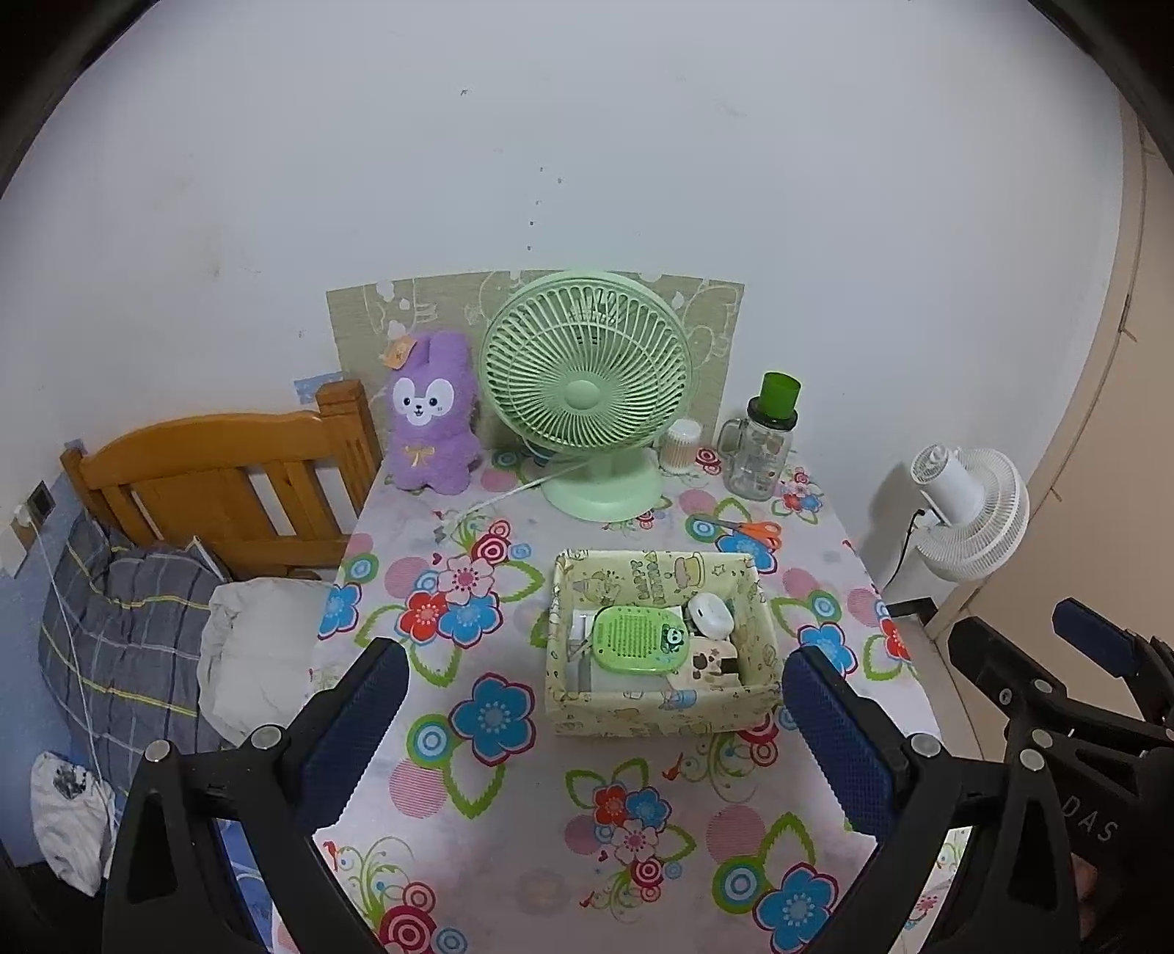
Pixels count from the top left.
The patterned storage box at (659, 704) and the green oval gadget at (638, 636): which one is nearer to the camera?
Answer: patterned storage box
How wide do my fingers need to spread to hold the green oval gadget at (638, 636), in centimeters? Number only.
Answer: 9.4
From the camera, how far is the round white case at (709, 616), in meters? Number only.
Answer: 0.429
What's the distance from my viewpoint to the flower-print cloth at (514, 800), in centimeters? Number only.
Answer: 34.0
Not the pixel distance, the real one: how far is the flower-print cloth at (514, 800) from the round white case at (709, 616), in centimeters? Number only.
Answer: 25.7
